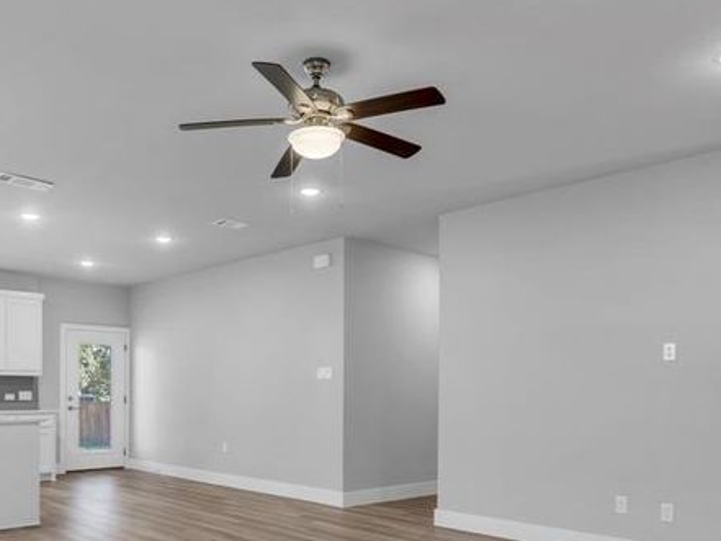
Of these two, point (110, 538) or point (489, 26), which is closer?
point (489, 26)

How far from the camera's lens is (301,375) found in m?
7.73

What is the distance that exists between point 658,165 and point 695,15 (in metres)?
2.14

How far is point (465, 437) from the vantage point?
6.06m

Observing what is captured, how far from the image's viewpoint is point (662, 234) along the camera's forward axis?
17.0ft

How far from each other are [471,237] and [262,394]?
3385 mm

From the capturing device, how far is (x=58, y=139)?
4.58m

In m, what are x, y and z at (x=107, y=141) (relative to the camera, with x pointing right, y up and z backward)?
(-1.73, 0.86, -4.63)

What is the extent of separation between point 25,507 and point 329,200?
13.0 feet

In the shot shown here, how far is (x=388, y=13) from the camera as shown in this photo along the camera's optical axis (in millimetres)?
3164

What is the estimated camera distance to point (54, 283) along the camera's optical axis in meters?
10.0

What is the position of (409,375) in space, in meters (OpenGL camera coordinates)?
(0.56, -1.26, -8.05)

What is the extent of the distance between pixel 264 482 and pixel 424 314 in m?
2.83

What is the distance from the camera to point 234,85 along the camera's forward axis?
382 cm

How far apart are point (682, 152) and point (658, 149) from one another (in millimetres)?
208

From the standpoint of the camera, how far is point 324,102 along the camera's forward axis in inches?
130

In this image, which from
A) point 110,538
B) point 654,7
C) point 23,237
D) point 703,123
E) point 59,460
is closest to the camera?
point 654,7

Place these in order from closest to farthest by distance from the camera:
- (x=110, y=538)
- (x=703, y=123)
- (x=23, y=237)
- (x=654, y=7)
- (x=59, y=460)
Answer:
(x=654, y=7)
(x=703, y=123)
(x=110, y=538)
(x=23, y=237)
(x=59, y=460)

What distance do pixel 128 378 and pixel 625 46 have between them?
900cm

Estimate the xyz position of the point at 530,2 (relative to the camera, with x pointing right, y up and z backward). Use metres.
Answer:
(0.71, 1.12, -3.13)

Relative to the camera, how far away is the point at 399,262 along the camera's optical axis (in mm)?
8207

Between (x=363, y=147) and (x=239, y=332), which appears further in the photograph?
(x=239, y=332)

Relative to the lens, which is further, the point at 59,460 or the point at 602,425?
the point at 59,460
